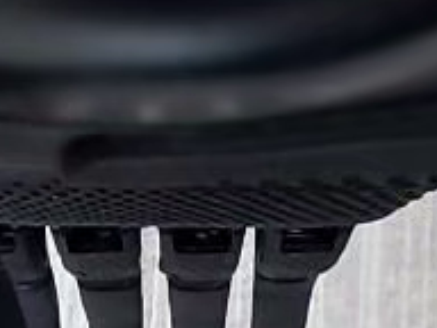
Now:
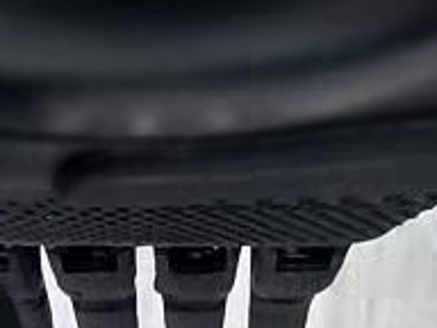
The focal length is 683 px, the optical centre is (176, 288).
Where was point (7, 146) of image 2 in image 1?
on the gripper
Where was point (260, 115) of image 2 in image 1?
on the gripper
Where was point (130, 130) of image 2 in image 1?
on the gripper
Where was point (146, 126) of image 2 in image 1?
on the gripper
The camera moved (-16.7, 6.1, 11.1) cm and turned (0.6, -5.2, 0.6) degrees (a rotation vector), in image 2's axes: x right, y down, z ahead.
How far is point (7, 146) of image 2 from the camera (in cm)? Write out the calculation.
Same point in image 1: it moves with the camera, so can't triangulate
Estimated depth ≈ 6.3 cm
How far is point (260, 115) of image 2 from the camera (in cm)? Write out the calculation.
Same point in image 1: it moves with the camera, so can't triangulate
Estimated depth ≈ 6.2 cm
